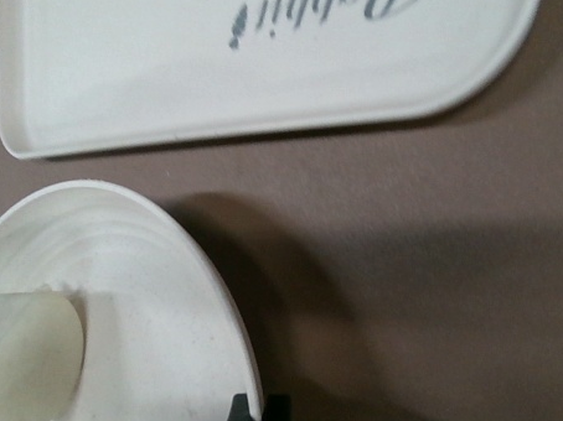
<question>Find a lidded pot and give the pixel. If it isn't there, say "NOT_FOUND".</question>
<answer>NOT_FOUND</answer>
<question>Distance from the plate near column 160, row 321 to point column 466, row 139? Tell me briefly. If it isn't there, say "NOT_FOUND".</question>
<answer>Straight line: 13.7 cm.</answer>
